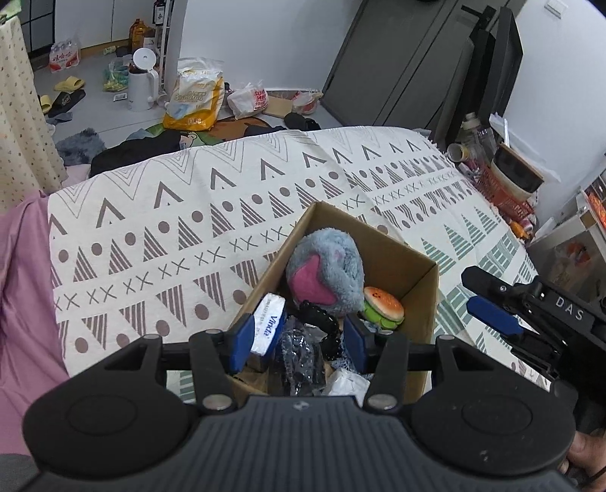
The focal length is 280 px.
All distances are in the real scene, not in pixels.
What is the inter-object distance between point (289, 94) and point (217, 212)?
1.32 metres

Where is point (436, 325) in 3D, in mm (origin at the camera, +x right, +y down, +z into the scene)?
(186, 99, 345)

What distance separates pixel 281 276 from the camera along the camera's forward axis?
279 mm

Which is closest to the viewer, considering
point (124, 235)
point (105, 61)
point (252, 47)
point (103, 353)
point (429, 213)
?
point (103, 353)

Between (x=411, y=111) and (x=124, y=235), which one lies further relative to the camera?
(x=411, y=111)

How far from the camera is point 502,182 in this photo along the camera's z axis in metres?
0.56

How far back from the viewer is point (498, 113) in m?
0.78

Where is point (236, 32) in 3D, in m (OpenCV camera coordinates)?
(-0.283, -0.974, 0.943)

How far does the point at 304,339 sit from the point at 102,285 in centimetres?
22.7

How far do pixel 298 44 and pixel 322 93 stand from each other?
36.5cm

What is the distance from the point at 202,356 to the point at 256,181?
35.0cm

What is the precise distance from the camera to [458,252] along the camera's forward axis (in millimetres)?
452

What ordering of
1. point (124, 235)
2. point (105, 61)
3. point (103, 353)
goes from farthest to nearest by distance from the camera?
point (105, 61) > point (124, 235) > point (103, 353)

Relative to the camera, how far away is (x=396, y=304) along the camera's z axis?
295 millimetres

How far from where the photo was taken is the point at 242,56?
1070 mm

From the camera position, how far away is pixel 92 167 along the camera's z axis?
0.75 metres

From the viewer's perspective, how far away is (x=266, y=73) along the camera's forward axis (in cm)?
122.0

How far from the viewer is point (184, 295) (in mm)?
282

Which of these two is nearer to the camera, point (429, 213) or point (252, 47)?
point (429, 213)

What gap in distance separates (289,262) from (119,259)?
19.9cm

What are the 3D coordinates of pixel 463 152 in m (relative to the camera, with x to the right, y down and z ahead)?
(0.512, -0.315, 0.736)

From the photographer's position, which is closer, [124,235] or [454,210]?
[124,235]

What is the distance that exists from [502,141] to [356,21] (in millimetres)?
1126
